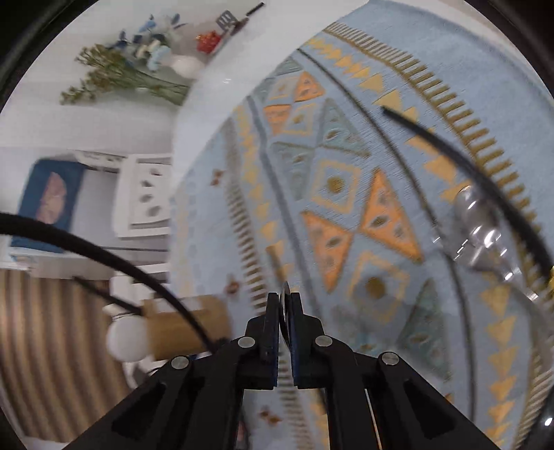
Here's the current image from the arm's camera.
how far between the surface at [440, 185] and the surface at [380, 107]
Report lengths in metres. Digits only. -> 0.092
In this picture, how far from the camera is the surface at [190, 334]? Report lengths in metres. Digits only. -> 0.256
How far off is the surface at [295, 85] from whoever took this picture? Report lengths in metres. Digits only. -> 0.240
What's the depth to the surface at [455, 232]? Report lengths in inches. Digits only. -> 4.5
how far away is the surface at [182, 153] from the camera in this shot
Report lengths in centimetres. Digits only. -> 54.3
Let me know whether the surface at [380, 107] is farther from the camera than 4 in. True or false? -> True.
